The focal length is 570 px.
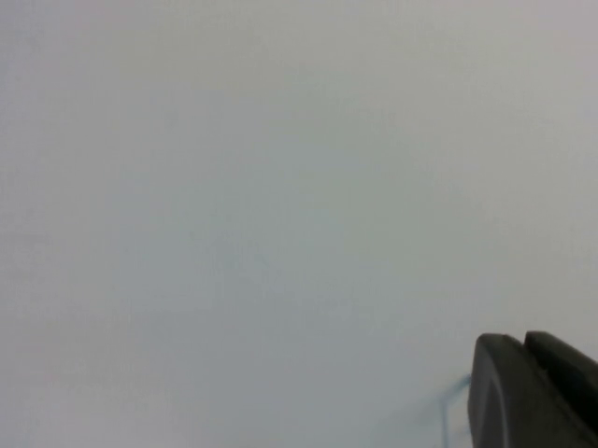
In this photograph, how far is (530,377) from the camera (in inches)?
3.66

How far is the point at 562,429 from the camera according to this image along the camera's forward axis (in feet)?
0.258

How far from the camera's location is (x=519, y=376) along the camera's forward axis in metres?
0.093

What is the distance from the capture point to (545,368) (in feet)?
0.323

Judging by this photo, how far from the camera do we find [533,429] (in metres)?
0.078

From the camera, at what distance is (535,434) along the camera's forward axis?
77 millimetres

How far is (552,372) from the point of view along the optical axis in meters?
0.097

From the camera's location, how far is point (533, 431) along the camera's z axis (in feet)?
0.256
